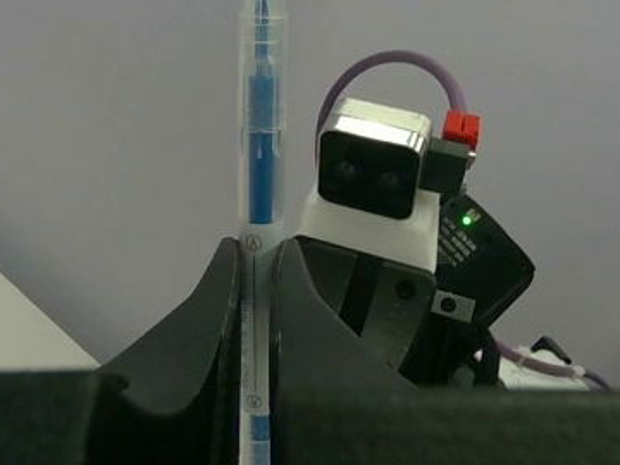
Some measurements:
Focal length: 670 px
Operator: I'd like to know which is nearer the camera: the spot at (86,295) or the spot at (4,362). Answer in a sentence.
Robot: It's the spot at (4,362).
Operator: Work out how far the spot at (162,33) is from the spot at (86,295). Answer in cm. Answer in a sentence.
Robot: That's roughly 32.7cm.
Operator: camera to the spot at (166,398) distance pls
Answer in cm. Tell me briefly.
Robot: About 7.1cm.
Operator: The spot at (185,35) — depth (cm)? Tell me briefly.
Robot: Somewhere near 74.3cm.
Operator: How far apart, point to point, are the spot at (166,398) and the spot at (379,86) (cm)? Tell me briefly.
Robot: Straight line: 67.6cm.
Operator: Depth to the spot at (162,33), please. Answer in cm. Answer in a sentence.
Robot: The camera is 74.6cm from the spot at (162,33).
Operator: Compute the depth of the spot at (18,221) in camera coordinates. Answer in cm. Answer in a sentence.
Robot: The spot at (18,221) sits about 80.6cm away.
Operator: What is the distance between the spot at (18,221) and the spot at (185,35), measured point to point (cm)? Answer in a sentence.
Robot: That's roughly 30.6cm.
